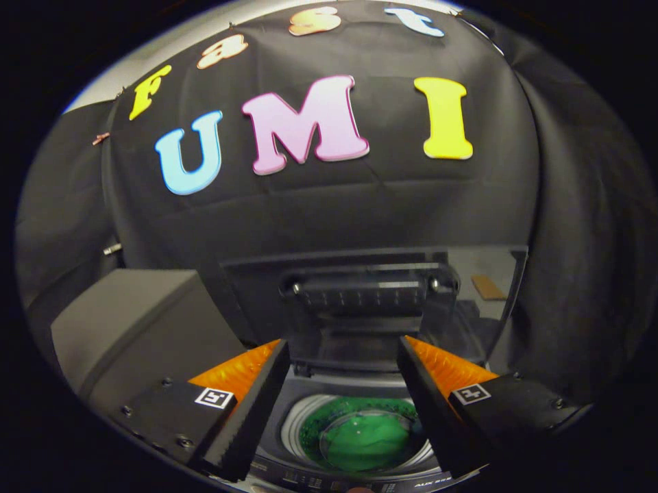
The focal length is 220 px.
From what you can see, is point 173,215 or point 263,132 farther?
point 173,215

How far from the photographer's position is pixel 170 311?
204 mm

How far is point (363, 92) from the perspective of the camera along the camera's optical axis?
50.2cm

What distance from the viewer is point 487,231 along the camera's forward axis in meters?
0.635

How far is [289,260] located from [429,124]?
62.5cm

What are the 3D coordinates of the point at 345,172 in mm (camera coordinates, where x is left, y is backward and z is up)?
(-47, -628, 256)

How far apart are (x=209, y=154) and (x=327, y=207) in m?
0.490

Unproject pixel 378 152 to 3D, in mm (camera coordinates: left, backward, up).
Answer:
(-142, -587, 321)

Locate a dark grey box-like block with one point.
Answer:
(132,329)

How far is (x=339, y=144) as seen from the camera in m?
0.592

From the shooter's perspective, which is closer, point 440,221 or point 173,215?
point 440,221

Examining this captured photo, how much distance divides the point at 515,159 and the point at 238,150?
3.137 ft

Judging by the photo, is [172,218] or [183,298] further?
[172,218]

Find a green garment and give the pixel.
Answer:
[369, 438]

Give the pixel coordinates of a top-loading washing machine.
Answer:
(338, 383)

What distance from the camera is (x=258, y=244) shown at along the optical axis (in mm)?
774

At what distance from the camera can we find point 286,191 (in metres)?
0.677

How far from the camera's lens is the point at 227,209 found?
724 millimetres

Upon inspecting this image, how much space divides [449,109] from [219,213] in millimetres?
888

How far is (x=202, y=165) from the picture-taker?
2.153 feet
